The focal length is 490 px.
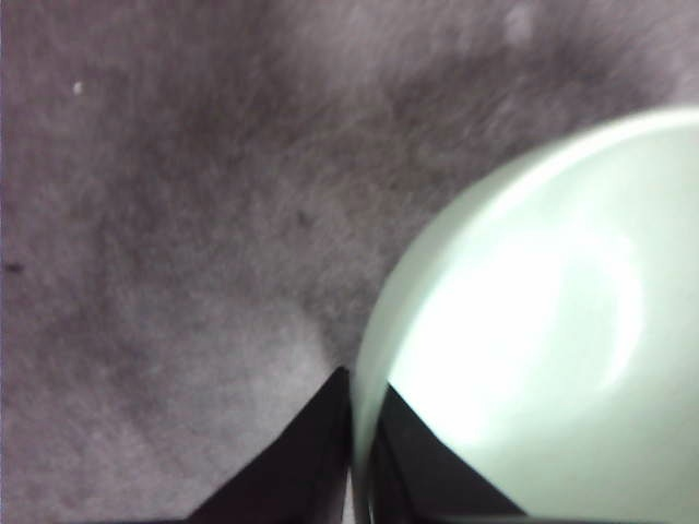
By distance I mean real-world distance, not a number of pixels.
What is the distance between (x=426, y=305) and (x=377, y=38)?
77mm

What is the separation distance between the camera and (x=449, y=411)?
15.7cm

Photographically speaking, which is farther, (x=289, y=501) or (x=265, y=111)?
(x=265, y=111)

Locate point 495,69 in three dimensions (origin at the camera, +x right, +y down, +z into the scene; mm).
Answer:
(40, -57, 146)

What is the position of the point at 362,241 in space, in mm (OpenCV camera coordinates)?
(1, -6, 146)

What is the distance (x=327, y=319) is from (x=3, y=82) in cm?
10.1

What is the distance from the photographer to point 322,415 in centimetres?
9.6

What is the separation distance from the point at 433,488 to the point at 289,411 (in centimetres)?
8.4

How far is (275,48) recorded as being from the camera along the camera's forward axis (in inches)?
5.18

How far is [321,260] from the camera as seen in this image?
14.4cm

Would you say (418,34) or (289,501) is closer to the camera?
(289,501)

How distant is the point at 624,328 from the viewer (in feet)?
0.530

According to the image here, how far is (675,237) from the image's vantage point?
148 millimetres

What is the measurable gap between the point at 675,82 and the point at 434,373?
121mm

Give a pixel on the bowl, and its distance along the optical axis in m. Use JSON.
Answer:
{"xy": [546, 328], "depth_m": 0.161}

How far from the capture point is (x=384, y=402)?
0.100m

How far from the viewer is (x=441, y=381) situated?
15.5 centimetres

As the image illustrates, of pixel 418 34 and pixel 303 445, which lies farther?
pixel 418 34
